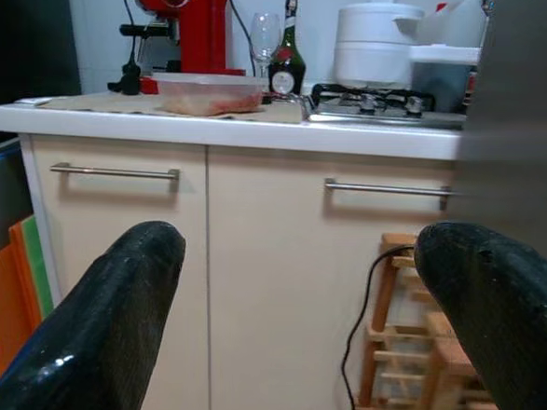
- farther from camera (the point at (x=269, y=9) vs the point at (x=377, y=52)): point at (x=269, y=9)
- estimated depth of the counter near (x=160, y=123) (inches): 23.1
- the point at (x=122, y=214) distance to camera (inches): 25.7
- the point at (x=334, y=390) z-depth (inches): 30.4
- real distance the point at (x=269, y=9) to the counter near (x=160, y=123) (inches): 25.1
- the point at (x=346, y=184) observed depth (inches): 23.4
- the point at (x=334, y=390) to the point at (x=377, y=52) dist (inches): 29.1
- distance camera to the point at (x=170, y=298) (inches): 3.8
